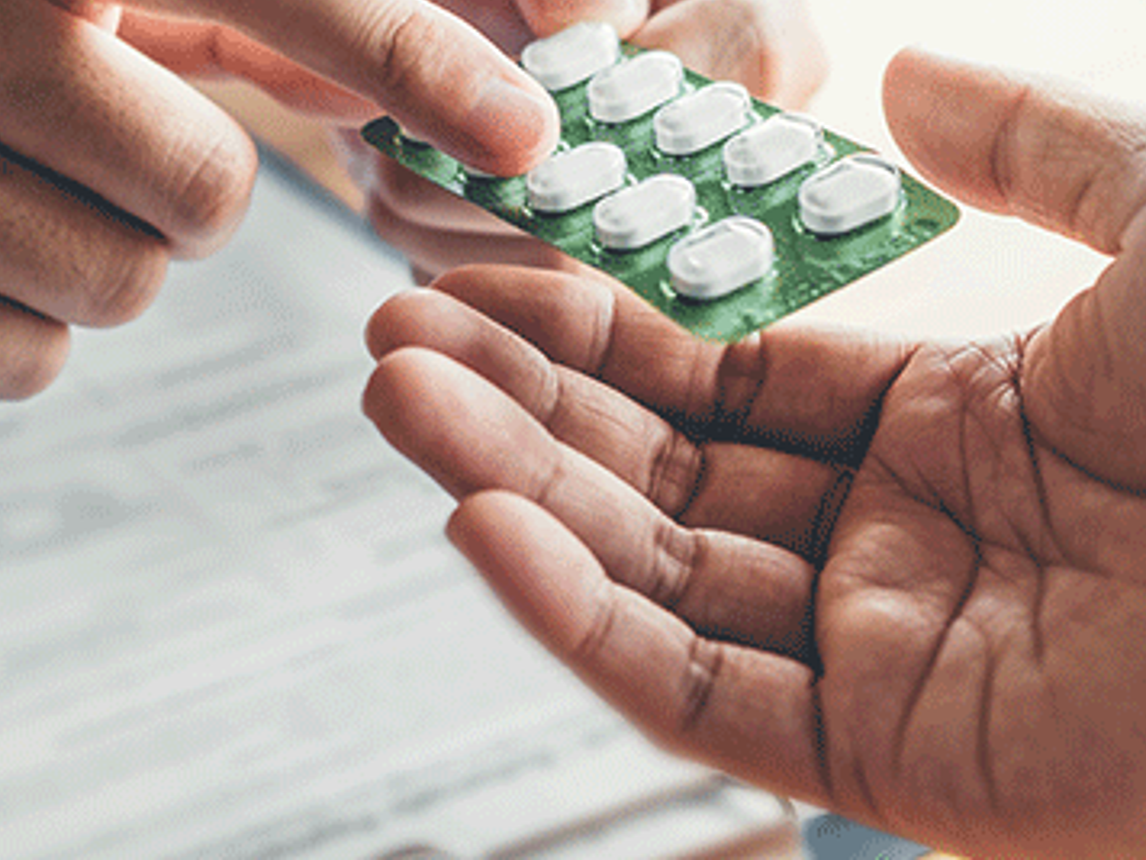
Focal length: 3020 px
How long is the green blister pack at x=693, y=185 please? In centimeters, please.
8.5 centimeters.

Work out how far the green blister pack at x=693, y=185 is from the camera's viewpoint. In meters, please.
0.450 meters.

